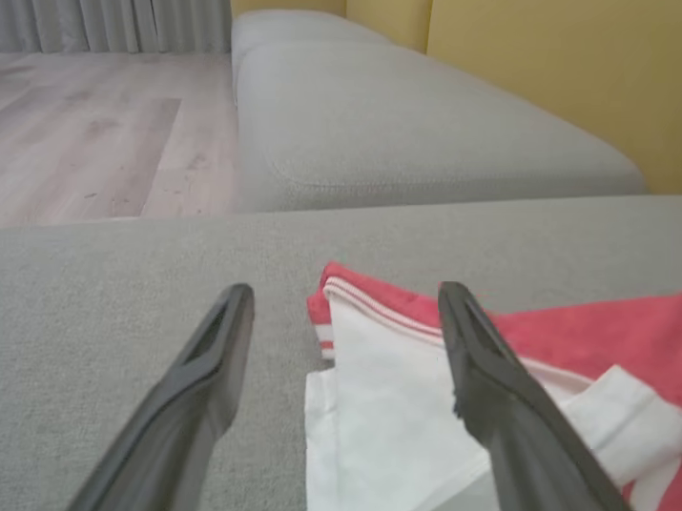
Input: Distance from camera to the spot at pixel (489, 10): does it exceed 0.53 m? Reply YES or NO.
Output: YES
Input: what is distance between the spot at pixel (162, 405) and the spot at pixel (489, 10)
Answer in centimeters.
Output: 128.0 cm
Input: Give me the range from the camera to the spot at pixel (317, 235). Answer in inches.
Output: 13.5 in
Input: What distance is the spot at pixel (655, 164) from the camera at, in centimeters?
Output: 67.5 cm
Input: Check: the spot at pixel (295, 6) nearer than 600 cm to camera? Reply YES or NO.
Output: YES
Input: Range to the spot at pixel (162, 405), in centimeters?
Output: 6.9 cm
